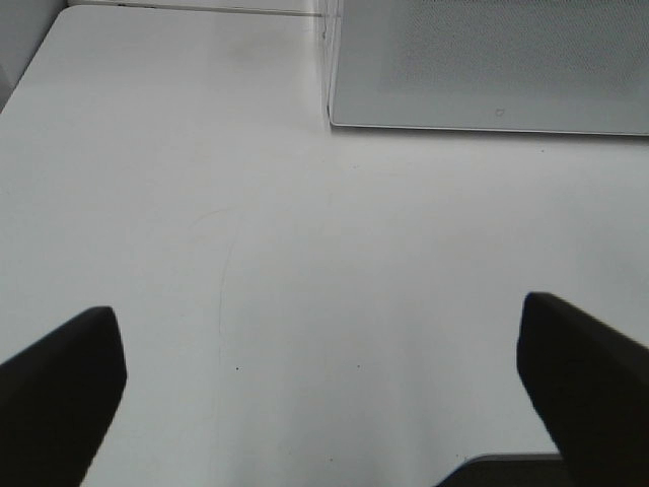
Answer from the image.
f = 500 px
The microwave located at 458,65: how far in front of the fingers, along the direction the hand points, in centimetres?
40.3 cm
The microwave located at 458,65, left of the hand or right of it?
Right
